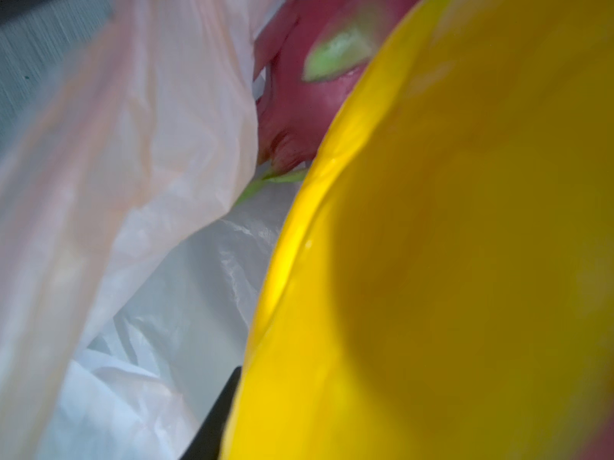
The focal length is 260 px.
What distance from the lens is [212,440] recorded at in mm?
62

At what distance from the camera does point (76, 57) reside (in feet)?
0.664

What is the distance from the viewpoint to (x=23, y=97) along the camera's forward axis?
208mm

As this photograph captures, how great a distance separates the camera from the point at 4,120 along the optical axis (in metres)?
0.210

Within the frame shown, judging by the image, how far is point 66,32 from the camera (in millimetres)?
205

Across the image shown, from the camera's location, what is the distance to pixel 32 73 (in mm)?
208

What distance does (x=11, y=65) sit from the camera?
0.693 feet
